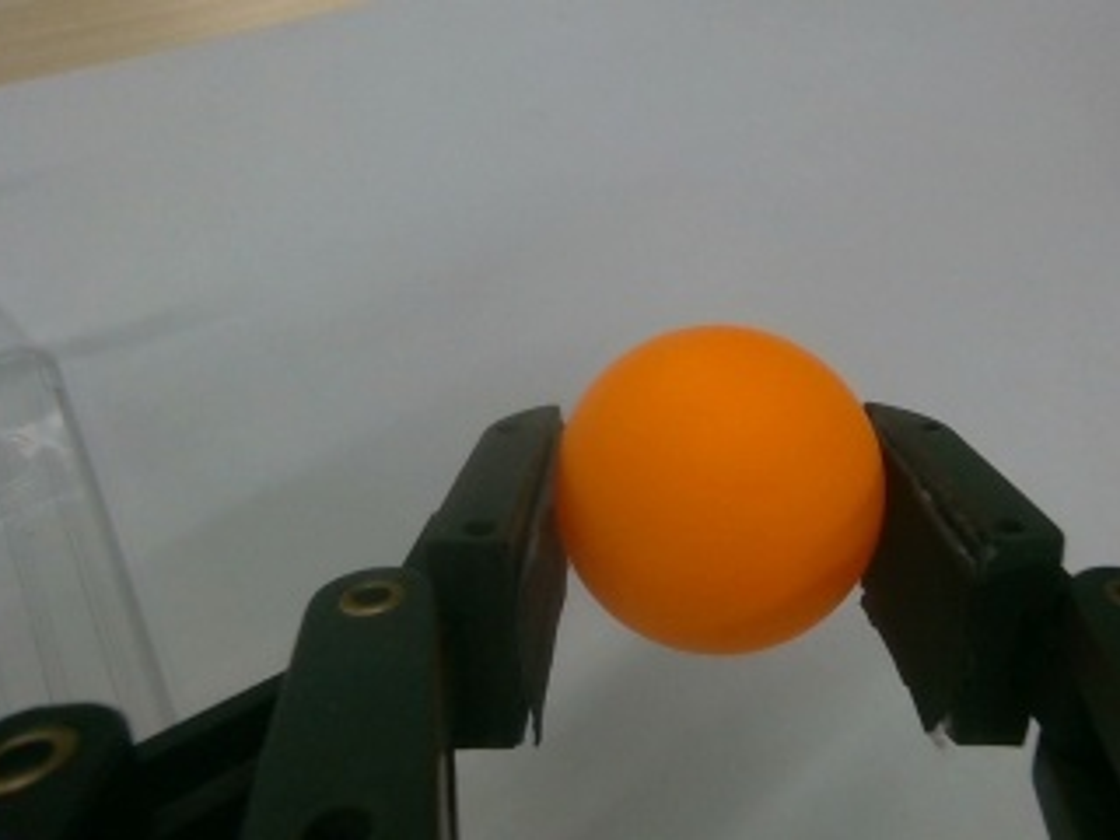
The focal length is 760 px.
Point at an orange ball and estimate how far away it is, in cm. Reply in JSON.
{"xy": [722, 463], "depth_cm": 7.3}
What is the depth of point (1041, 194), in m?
0.261
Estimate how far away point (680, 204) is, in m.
0.238
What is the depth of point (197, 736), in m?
0.062
